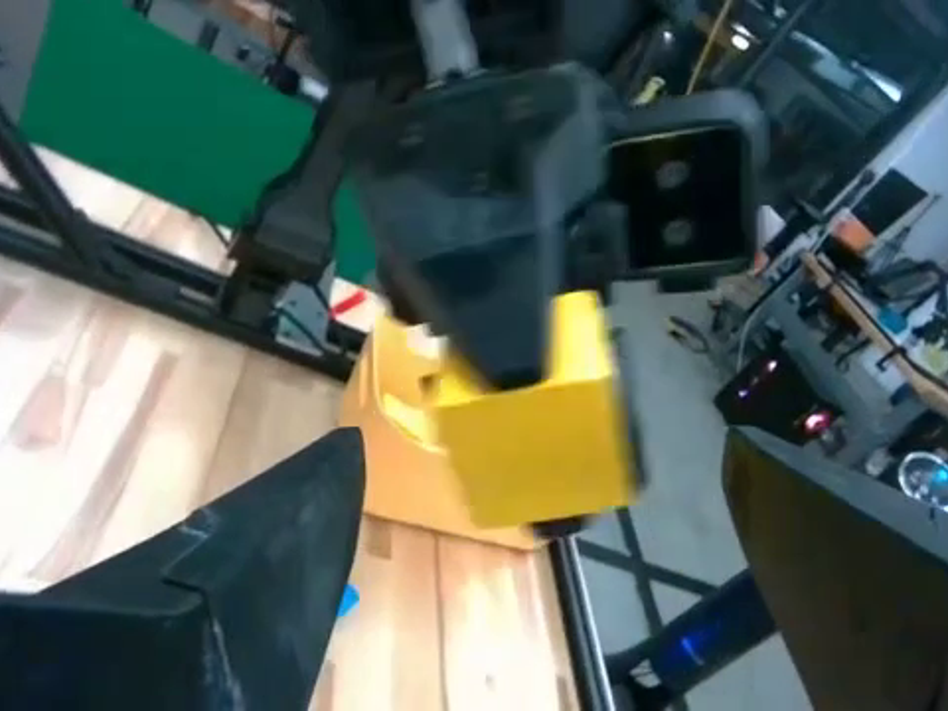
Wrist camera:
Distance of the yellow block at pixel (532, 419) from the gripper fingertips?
9 millimeters.
